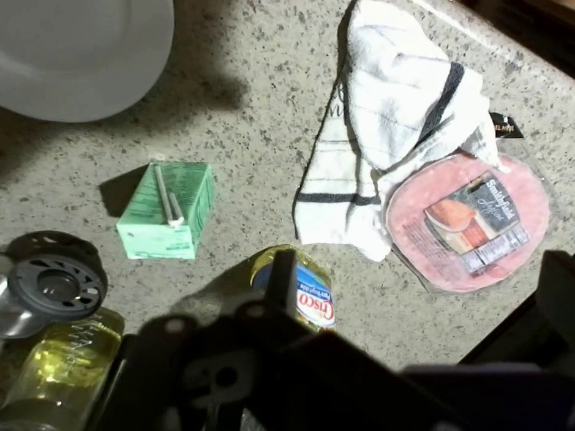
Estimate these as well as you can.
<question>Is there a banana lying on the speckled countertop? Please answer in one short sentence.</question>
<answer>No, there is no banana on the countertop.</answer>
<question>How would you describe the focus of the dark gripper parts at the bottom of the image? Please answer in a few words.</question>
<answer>Blurry and out of focus.</answer>
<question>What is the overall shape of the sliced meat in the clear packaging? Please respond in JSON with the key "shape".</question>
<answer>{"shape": "round"}</answer>
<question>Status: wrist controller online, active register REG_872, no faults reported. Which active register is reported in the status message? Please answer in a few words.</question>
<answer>REG_872</answer>
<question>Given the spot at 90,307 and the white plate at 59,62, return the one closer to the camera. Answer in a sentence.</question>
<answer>That's the white plate at 59,62.</answer>
